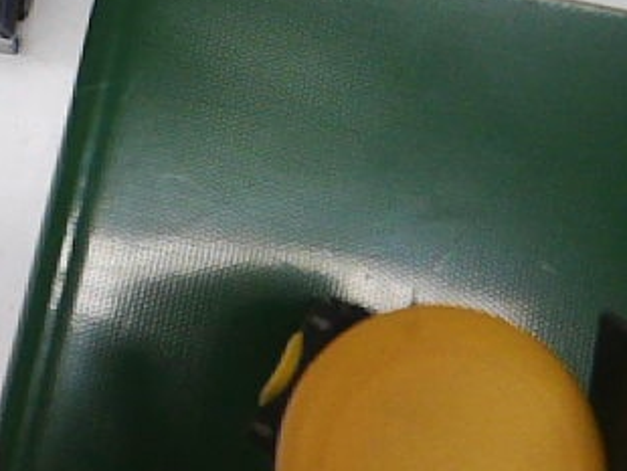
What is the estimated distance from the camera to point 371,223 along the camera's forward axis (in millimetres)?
193

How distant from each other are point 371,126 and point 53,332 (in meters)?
0.073

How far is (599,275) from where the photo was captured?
0.638ft

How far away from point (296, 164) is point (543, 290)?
0.053 metres

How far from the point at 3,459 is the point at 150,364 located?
32 mm

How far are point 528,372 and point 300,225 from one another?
0.269 feet

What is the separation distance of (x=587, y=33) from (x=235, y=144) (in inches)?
2.90

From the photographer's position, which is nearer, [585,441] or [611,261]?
[585,441]

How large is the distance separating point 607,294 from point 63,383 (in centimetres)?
10.5

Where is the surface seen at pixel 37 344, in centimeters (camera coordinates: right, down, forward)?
(-5.2, 2.0, 18.8)

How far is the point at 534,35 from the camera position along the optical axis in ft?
0.647

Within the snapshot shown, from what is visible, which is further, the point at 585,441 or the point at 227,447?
the point at 227,447

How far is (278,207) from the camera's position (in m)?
0.192

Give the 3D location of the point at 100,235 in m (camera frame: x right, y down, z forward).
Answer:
(-0.041, 0.000, 0.190)

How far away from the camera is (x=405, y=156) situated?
19.4cm

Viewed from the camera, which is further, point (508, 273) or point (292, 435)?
point (508, 273)

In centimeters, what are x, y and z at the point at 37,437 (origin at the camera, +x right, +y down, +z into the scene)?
(-5.1, 3.7, 18.6)

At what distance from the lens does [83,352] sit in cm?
18.8

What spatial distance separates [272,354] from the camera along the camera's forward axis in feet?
0.623

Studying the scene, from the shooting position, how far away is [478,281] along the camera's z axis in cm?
19.3

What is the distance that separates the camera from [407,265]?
19.3cm
